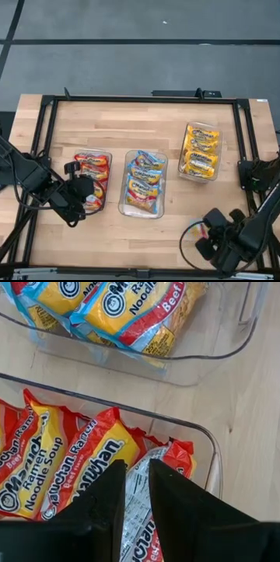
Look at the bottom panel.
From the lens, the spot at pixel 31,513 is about 21 cm away.
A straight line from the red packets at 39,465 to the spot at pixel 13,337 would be 20 cm long.
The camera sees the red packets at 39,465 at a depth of 21 cm.
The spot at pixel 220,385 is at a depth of 31 cm.
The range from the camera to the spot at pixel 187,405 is 30 cm.
